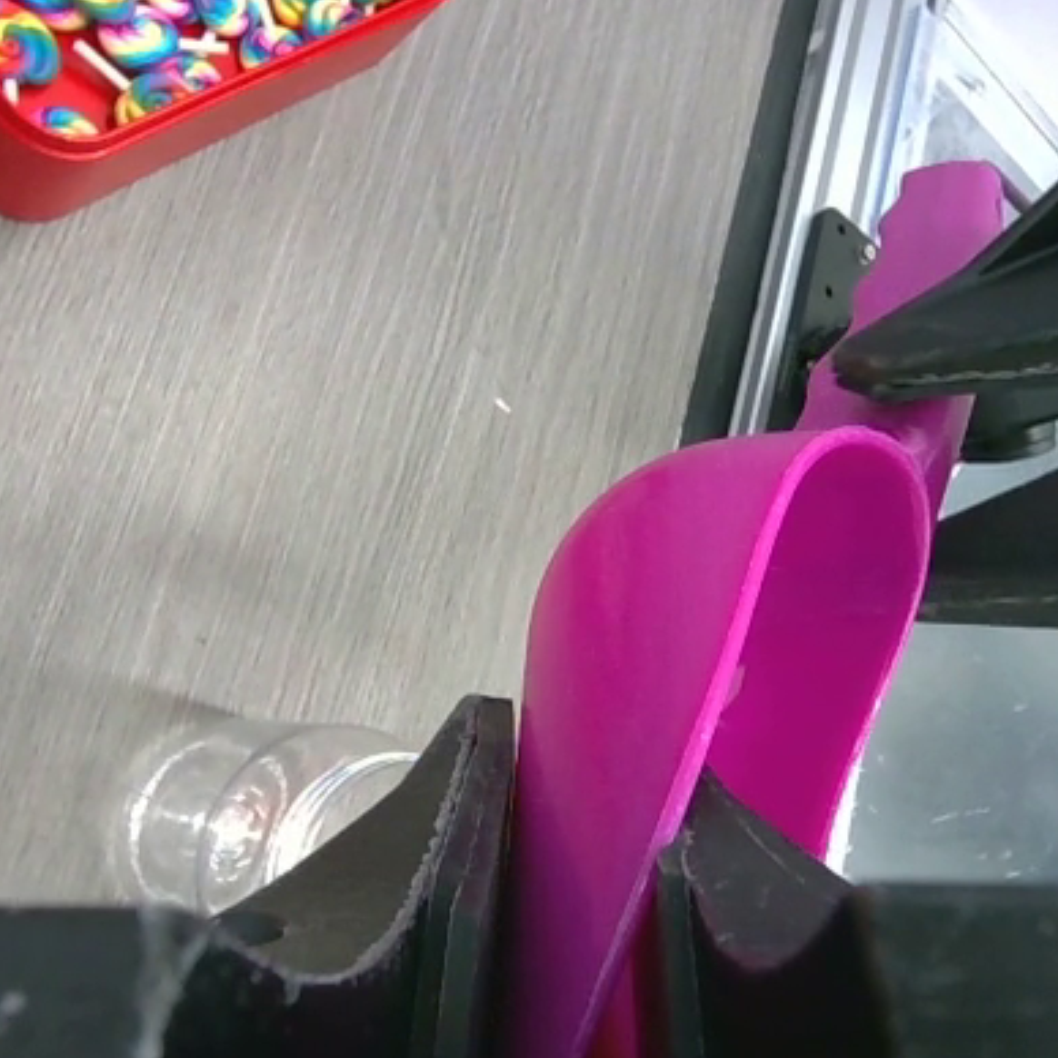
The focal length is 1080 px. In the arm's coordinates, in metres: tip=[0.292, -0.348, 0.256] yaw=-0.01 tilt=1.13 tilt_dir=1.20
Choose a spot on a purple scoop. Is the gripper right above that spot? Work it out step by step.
Purple scoop: pixel (723, 614)
Spot straight below the gripper: (109, 722)
Error right in the image ≈ -0.012 m, after correcting for the viewing angle (in raw pixels, the point is right of the landing spot)
Error up in the image ≈ 0.010 m
Image right, in the arm's axes = (cos(yaw), sin(yaw)) = (cos(-0.01), sin(-0.01)) = (1.000, -0.010)
Image up, in the arm's axes = (-sin(yaw), cos(yaw)) = (0.010, 1.000)
Move = error right × image right + error up × image up = -0.012 × (1.000, -0.010) + 0.010 × (0.010, 1.000) = (-0.012, 0.010) m
Goal = tip + move = (0.292, -0.348) + (-0.012, 0.010) = (0.280, -0.338) m
Distance to move = √((-0.012)² + 0.010²) = 0.016 m
Lined up (within 0.02 m)? 0.016 < 0.02, so yes
